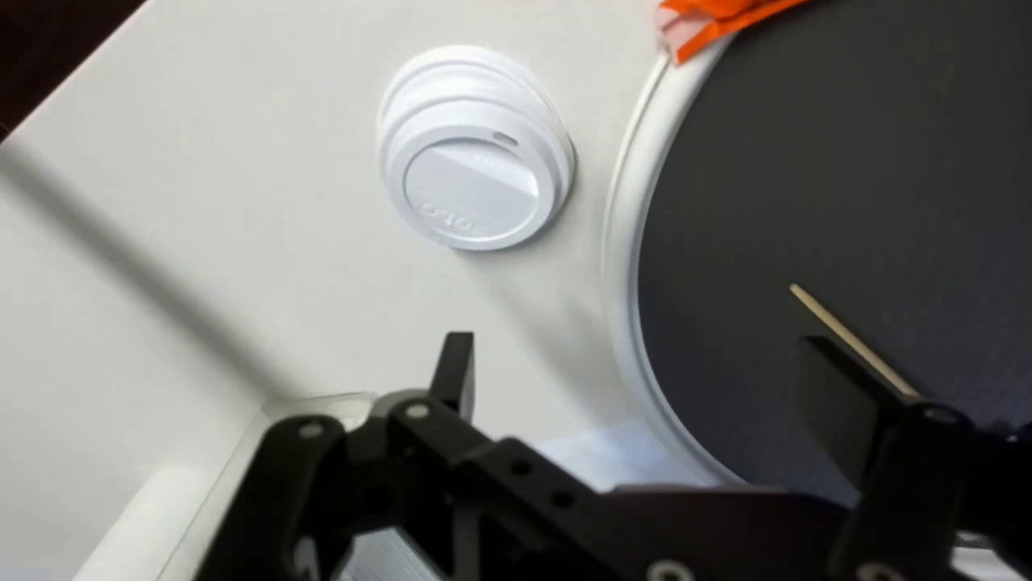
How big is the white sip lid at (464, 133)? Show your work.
Actual size ≈ 9.4 cm
Edge pixels: (427, 52), (515, 244)
Size in pixels = sqrt((515 - 427)^2 + (244 - 52)^2) = 211 px
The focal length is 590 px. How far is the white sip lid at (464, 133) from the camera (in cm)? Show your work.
Depth = focal length * actual size / size in pixels = 590 * 9.4 / 211 = 26.3 cm
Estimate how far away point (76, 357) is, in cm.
43.6
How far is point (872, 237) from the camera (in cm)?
25.9
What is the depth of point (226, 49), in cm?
26.8
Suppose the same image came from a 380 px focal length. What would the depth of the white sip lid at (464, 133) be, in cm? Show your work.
Depth = focal length * actual size / size in pixels = 380 * 9.4 / 211 = 16.9 cm
